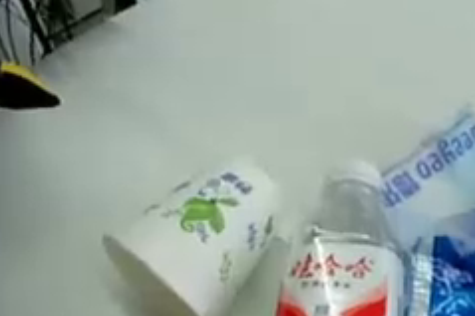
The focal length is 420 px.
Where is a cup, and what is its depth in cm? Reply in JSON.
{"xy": [193, 245], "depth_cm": 18.1}
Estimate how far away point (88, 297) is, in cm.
23.0
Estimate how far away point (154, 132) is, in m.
0.34
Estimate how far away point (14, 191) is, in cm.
31.1
